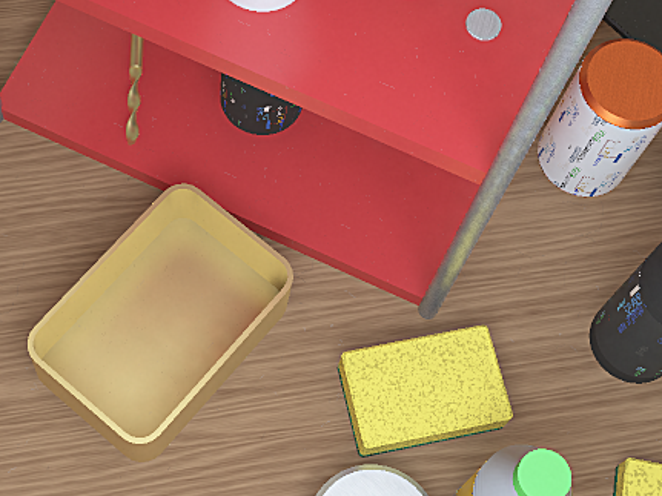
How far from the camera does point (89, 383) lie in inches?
36.30

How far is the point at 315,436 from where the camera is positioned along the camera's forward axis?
36.54 inches

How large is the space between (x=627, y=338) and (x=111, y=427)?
1.101 feet

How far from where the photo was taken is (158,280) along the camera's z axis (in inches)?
37.48

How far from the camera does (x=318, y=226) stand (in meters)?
0.96

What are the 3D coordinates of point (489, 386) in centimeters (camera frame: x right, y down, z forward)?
(10.4, 9.1, 92.0)

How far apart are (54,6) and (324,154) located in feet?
0.75

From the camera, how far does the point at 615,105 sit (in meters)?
0.90

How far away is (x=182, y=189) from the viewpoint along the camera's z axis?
3.025 feet

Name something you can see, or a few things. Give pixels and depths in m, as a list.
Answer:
- coin [483,25]: 0.782 m

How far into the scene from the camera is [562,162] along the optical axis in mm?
975

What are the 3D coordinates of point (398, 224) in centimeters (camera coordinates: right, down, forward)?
(4.7, -1.6, 97.0)

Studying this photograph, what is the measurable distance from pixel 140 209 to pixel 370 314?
178 millimetres

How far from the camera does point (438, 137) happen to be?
0.76 metres

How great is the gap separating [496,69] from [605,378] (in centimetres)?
28.3
